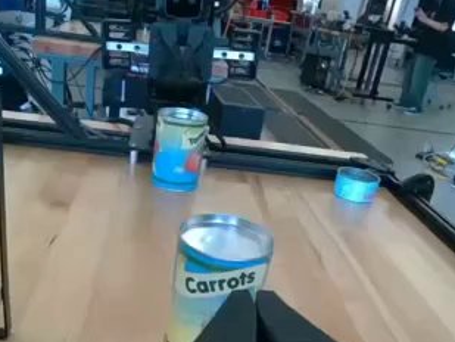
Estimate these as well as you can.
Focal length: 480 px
The image puts the blue-labelled can at (181, 128) at a depth of 61.6 centimetres.
From one end to the other, the blue-labelled can at (181, 128) is roughly 10.8 centimetres.
A grasp on the blue-labelled can at (181, 128) requires a jaw opening of about 6.3 centimetres.
The blue can at (358, 182) and the blue-labelled can at (181, 128) are 27.6 centimetres apart.
